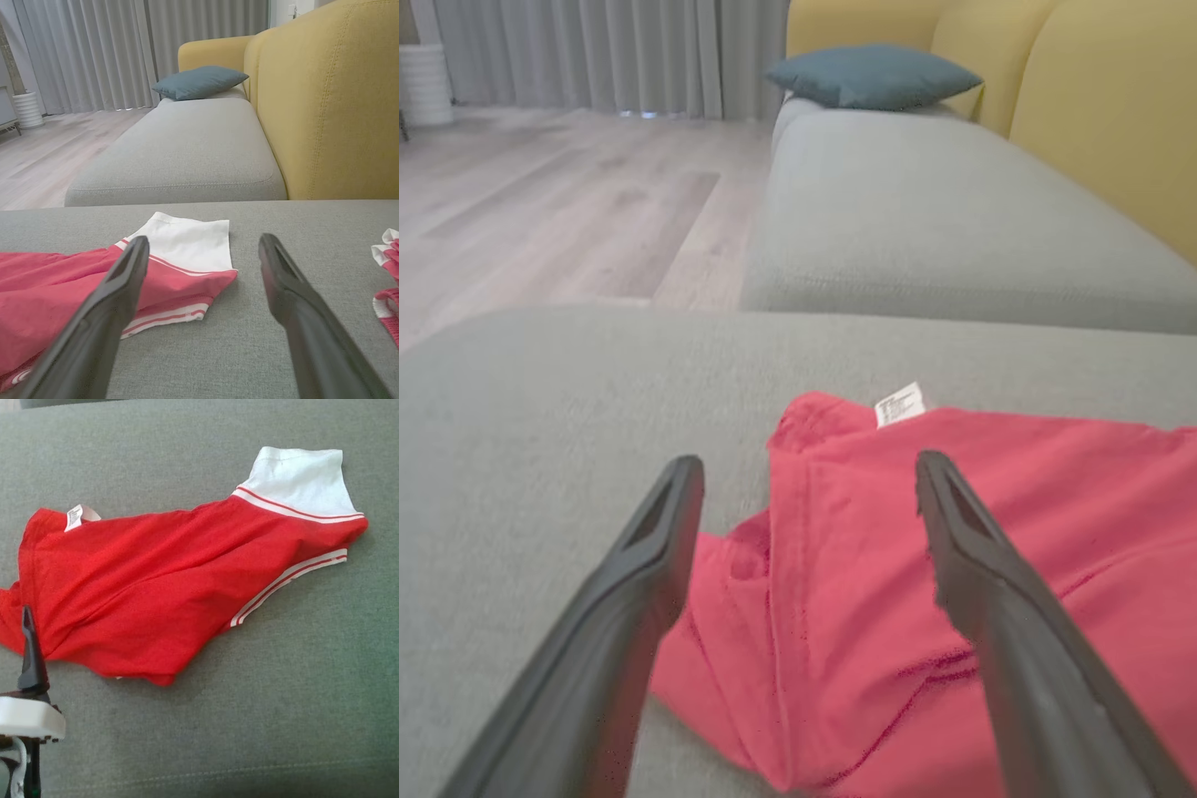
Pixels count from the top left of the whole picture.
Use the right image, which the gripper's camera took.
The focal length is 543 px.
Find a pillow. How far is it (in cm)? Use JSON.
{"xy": [872, 75], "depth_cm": 145.2}
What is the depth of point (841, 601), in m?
0.187
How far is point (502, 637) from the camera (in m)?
0.191
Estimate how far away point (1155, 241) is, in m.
0.710
